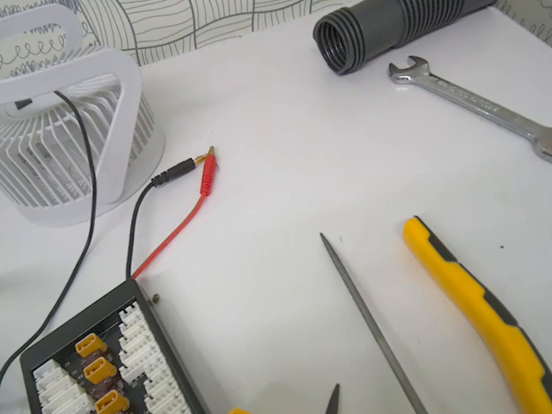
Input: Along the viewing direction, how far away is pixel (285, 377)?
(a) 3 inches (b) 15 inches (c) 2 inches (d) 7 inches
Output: (d) 7 inches
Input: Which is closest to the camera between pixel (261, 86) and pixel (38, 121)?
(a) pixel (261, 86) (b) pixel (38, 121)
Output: (b) pixel (38, 121)
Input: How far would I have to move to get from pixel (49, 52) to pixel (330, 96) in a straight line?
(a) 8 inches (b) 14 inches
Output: (b) 14 inches
